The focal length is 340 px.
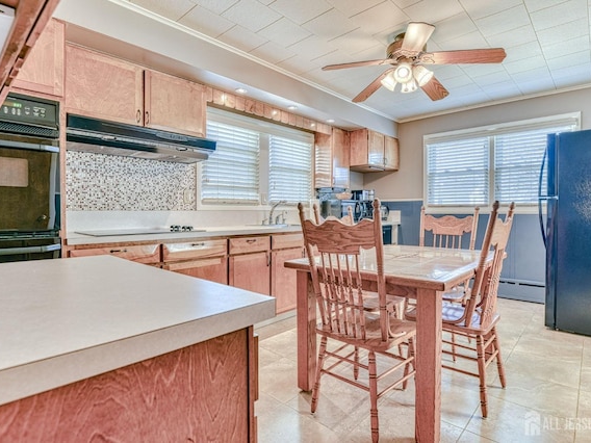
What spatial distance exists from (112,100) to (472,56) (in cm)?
260

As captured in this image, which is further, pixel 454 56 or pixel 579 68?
pixel 579 68

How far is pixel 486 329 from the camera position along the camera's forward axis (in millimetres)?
1796

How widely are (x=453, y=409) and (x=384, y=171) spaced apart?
412 cm

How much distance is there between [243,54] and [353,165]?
7.75 ft

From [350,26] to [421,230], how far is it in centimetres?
180

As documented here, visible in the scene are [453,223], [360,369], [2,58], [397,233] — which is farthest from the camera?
[397,233]

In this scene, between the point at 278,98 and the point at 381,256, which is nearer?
the point at 381,256

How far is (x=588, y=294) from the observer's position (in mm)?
2963

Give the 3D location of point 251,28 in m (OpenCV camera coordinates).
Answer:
(-0.35, -1.55, 2.77)

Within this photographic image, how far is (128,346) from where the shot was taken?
543 mm

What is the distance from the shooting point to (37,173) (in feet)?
6.78

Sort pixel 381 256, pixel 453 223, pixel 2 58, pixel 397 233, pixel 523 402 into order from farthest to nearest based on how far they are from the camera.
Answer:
pixel 397 233 > pixel 453 223 > pixel 523 402 > pixel 381 256 > pixel 2 58

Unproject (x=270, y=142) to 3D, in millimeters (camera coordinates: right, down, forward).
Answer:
(-316, -976, 4276)

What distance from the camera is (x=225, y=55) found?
3.04 m

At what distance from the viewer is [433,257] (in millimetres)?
2214

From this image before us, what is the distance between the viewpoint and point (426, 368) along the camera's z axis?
63.0 inches

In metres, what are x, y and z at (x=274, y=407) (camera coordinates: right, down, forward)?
(-0.12, 1.04, 1.93)

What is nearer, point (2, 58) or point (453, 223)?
point (2, 58)

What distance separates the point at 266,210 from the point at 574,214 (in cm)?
309

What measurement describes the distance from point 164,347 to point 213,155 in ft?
10.9

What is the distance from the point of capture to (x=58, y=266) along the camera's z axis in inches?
47.7

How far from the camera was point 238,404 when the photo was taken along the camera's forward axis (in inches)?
28.7
